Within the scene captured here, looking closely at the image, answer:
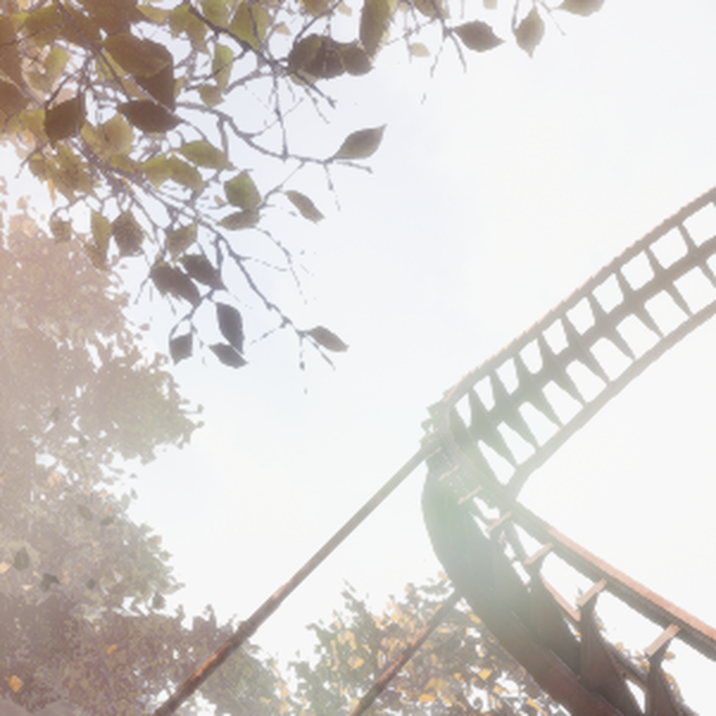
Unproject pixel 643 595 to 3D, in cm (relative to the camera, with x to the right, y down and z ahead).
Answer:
(260, 219, 647)

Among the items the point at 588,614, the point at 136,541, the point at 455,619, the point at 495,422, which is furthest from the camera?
the point at 136,541

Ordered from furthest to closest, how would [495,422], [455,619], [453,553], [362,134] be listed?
[455,619] > [495,422] > [453,553] > [362,134]

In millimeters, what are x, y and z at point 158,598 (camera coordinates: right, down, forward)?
(-4876, 6073, 18398)

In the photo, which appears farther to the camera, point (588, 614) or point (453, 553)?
point (453, 553)

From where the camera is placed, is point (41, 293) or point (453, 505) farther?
point (41, 293)

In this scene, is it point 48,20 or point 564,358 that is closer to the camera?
point 48,20

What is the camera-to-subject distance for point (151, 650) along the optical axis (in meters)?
59.8

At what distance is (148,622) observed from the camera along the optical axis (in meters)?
62.3

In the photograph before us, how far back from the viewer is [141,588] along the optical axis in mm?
66545

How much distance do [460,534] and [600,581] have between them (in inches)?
143

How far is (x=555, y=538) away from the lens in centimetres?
773

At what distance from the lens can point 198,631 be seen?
6170 centimetres

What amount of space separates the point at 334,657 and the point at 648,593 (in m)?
64.5

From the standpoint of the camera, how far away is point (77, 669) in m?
63.1

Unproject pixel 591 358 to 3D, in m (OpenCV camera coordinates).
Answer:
(5.25, 0.15, 16.86)

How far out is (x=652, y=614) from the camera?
6370 millimetres

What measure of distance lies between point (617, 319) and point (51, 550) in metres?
47.8

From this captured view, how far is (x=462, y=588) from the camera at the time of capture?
9.50m

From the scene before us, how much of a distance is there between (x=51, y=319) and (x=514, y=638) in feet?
241

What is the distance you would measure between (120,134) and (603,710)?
886 cm

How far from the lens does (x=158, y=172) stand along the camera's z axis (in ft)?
33.0

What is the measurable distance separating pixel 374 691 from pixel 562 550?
4.35m
